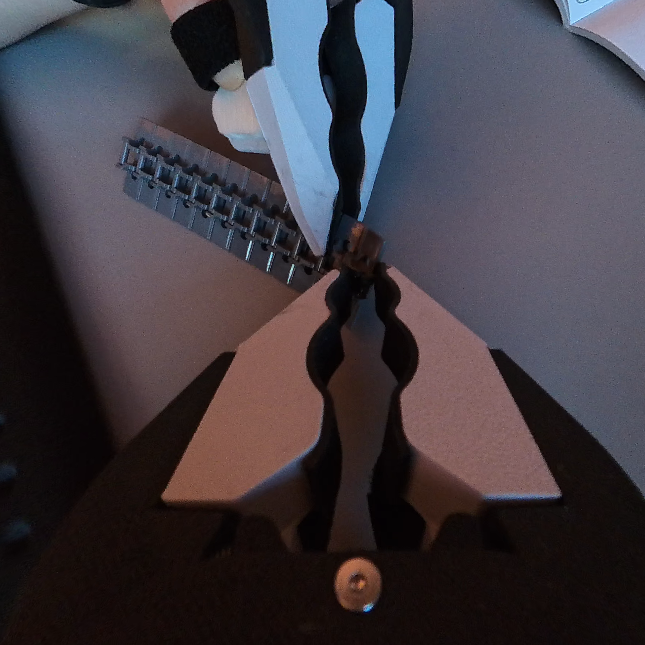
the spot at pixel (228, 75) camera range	15 cm.
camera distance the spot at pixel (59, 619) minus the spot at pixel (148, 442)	-2 cm.
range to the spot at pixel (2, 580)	15 cm.
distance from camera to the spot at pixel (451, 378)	8 cm.
